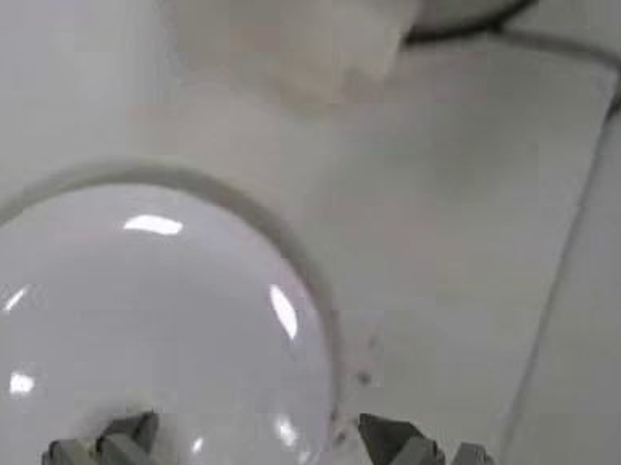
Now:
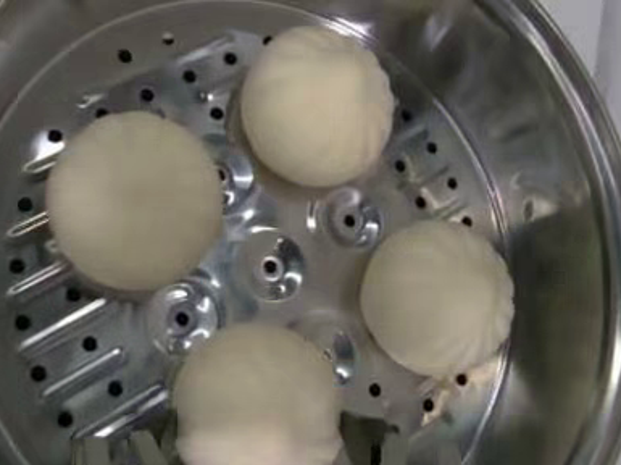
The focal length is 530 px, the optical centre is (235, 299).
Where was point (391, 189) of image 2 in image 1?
out of view
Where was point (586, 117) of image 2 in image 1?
out of view
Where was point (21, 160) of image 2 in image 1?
out of view
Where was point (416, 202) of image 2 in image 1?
out of view
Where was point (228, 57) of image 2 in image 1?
out of view
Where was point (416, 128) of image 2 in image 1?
out of view
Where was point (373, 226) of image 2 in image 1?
out of view
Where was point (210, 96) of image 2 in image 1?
out of view
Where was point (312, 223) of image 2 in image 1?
out of view
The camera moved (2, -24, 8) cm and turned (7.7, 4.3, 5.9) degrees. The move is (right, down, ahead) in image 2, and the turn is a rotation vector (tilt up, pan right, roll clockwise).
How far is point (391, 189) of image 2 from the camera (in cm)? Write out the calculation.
Same point in image 1: out of view, so can't triangulate
Estimated depth: about 27.6 cm
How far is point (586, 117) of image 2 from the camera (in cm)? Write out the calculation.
Same point in image 1: out of view, so can't triangulate
Estimated depth: about 22.6 cm
